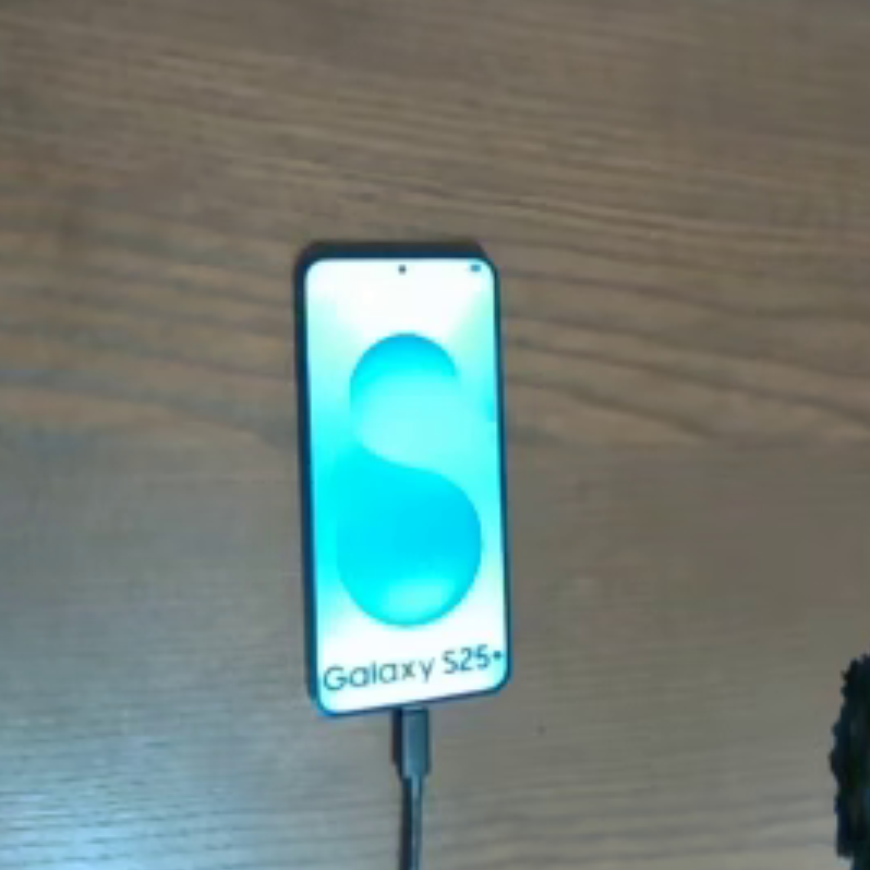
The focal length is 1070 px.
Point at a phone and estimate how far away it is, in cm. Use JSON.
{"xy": [397, 374], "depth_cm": 37.2}
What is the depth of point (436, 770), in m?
0.382
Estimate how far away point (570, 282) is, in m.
0.408
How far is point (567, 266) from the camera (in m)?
0.408
